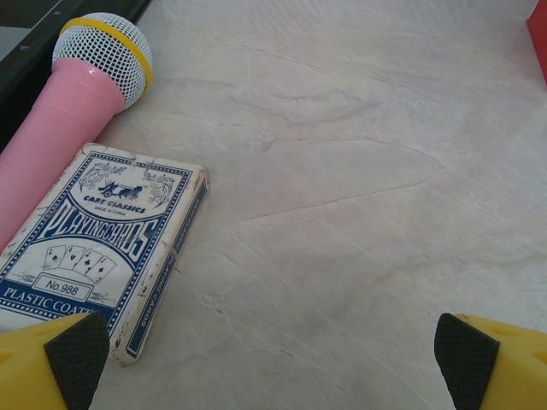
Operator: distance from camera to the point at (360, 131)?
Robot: 0.207 meters
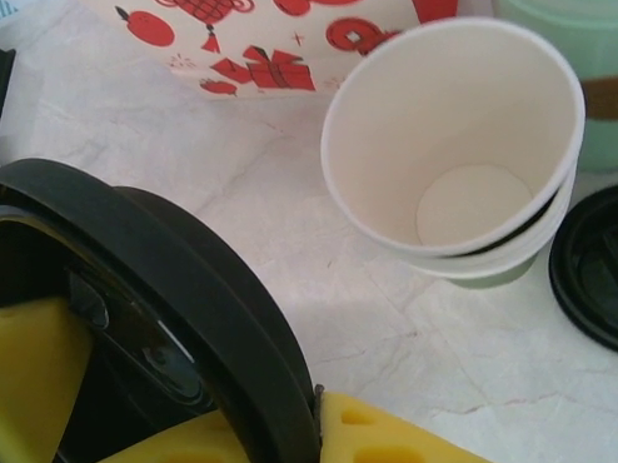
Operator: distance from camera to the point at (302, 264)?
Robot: 0.359 meters
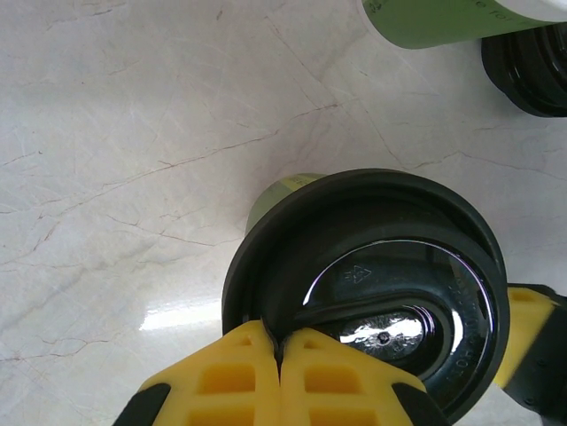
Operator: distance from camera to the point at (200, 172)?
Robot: 0.193 meters
